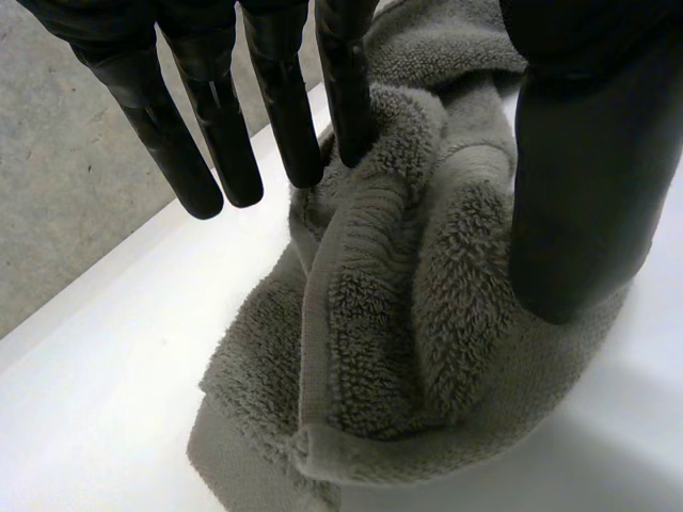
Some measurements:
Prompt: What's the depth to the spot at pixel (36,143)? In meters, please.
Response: 0.519 metres

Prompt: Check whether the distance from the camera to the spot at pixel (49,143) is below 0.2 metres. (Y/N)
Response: N

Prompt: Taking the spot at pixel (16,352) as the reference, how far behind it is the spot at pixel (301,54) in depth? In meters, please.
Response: 0.187 metres

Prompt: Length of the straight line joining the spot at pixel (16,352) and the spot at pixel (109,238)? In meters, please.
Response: 0.181 metres

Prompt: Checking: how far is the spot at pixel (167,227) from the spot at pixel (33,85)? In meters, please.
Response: 0.234 metres

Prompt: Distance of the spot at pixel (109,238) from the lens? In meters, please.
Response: 0.583 metres

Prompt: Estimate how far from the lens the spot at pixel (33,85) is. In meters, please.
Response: 0.505 metres

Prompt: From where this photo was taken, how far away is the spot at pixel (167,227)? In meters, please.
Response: 0.518 metres

